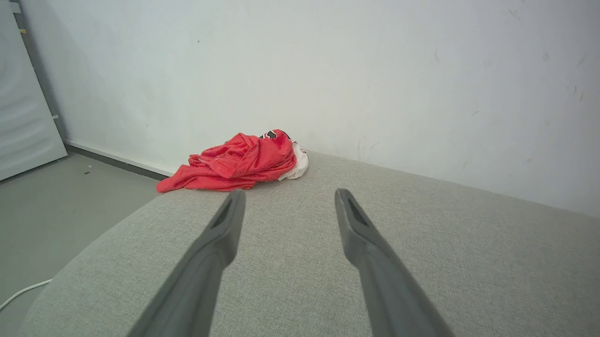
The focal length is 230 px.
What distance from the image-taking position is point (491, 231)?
31.3 centimetres

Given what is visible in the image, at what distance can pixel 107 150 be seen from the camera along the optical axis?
1.11m

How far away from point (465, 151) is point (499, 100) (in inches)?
5.31

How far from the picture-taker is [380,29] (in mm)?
516

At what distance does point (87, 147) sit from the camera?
1161mm

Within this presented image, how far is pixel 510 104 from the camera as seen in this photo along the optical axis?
1.602ft

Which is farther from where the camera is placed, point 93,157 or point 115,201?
point 93,157

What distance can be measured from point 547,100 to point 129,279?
78.0 cm

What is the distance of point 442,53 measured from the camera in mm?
494

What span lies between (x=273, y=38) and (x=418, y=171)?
52.4 cm

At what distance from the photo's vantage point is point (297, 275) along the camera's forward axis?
244 millimetres

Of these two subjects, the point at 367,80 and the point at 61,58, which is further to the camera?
the point at 61,58

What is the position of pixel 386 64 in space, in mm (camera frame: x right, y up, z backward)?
(207, 233, -542)

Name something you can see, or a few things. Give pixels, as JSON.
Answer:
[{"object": "pale panel", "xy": [23, 122]}]

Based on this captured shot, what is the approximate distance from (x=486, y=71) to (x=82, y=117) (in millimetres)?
1547

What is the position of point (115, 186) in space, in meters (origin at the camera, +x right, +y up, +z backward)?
(-0.814, -0.103, -1.011)

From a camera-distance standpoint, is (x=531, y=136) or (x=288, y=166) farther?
(x=531, y=136)

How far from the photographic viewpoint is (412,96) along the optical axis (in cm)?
55.2
